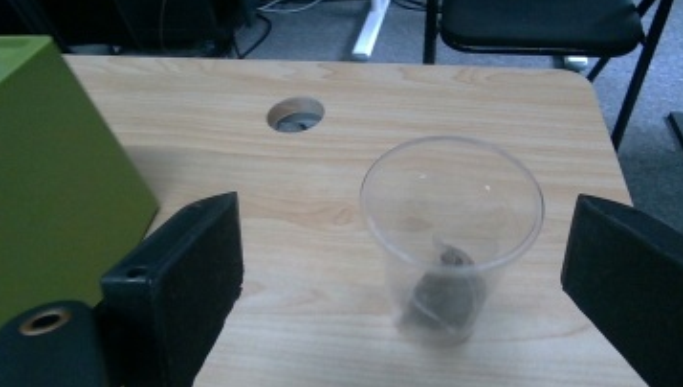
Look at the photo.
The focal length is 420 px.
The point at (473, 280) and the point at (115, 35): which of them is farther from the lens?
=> point at (115, 35)
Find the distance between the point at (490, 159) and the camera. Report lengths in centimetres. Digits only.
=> 17.9
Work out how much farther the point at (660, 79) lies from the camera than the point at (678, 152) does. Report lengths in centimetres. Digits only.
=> 21.6
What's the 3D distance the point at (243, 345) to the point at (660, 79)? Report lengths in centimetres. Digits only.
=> 160.0
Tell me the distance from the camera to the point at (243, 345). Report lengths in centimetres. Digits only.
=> 22.6
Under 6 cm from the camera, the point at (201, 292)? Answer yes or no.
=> no
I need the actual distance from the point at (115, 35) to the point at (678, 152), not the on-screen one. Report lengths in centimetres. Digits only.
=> 180.0
